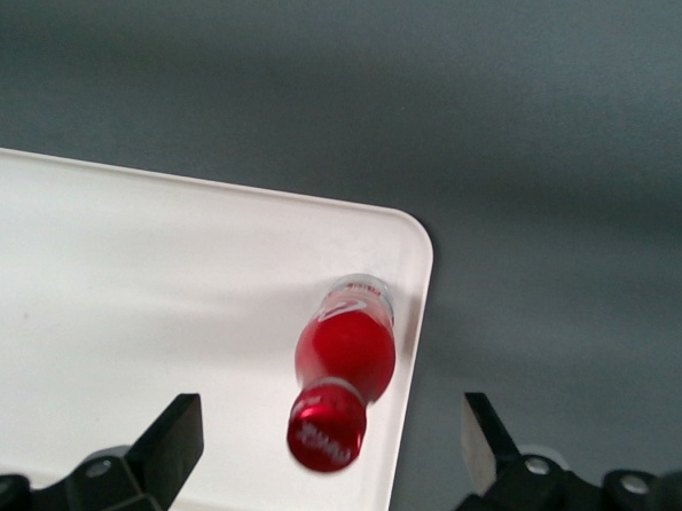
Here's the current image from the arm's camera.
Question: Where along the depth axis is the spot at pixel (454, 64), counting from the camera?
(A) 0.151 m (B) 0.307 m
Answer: B

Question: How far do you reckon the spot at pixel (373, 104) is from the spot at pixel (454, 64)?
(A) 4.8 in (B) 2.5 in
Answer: B

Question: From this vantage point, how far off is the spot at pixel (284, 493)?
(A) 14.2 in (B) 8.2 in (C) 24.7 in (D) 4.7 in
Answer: A

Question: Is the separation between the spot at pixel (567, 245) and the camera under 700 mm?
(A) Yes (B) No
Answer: A

